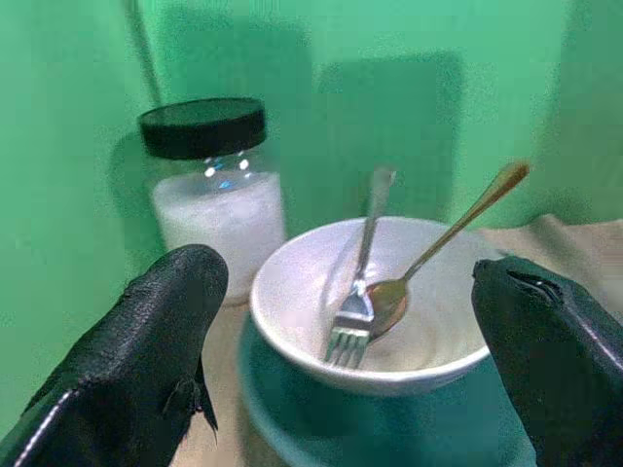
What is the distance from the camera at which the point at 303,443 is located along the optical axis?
201 millimetres

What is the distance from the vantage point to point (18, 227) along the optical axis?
21.6 centimetres

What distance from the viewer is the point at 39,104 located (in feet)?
0.763

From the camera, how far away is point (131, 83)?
31.8 cm

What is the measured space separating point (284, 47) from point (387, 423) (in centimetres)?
29.6

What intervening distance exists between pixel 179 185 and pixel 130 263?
76 millimetres

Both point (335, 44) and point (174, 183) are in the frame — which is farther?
point (335, 44)

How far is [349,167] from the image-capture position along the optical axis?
15.11 inches

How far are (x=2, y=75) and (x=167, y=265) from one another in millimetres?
210

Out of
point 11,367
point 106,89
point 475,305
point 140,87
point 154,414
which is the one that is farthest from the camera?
point 140,87

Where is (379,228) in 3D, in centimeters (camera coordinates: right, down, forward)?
(4.9, -0.4, 30.7)

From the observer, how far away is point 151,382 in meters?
0.065

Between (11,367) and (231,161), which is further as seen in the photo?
(231,161)

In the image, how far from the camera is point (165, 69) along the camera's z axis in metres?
0.341

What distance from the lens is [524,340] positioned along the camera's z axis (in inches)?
3.04

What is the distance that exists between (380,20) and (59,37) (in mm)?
234

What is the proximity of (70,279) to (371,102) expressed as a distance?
0.900ft

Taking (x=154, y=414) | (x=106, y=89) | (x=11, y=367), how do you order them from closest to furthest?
(x=154, y=414)
(x=11, y=367)
(x=106, y=89)

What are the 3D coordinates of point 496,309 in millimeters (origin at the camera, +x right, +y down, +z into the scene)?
(40, 17, 87)

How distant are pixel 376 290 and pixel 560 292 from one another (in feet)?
0.689

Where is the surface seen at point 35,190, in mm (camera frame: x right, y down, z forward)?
(-162, -25, 227)

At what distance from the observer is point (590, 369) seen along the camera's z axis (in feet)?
0.204

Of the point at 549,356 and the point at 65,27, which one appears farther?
the point at 65,27
